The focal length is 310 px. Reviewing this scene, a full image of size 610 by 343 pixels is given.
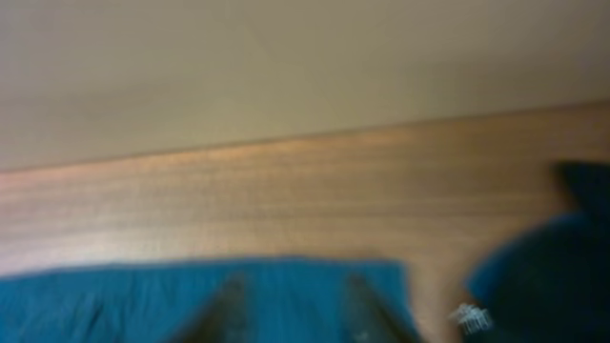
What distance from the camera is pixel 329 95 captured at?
0.323m

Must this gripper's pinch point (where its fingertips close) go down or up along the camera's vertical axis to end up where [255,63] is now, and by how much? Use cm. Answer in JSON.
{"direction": "up", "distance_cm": 13.0}

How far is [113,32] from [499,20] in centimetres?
31.4

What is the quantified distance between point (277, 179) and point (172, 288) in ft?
0.507

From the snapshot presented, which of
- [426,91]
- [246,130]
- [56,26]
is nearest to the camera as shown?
[56,26]

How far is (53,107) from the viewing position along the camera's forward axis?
0.977 ft

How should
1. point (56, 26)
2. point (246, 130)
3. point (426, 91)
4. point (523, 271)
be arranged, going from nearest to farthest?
point (56, 26), point (523, 271), point (426, 91), point (246, 130)

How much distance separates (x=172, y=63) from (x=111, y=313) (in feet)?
0.788

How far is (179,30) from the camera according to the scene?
9.41 inches

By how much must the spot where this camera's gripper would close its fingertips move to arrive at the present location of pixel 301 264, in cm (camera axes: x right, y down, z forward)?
(0.0, 5.8, 21.0)

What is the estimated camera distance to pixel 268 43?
25.8 centimetres

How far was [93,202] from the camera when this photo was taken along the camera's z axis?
35.7 cm

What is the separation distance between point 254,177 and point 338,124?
0.389ft

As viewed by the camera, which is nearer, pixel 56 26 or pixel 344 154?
pixel 56 26

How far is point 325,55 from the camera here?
27.6 centimetres

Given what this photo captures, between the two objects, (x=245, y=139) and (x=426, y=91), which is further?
(x=245, y=139)

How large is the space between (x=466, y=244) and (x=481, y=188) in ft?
0.227

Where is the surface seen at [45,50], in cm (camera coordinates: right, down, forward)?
(-20.4, -9.5, 24.3)

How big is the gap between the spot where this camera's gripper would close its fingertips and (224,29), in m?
0.216

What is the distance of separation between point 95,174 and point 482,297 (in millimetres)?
435

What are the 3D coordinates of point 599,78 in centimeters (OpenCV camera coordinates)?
(33.0, -10.2, 34.1)

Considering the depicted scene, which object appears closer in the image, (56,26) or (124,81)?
(56,26)

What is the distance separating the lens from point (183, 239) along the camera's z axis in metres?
0.328

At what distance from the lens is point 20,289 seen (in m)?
0.310

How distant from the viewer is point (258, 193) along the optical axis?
34.9 centimetres

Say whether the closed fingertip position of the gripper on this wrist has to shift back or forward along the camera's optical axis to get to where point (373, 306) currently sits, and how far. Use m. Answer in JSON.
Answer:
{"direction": "back", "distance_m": 0.027}

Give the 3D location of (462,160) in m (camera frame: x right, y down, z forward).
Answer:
(0.185, -0.011, 0.354)
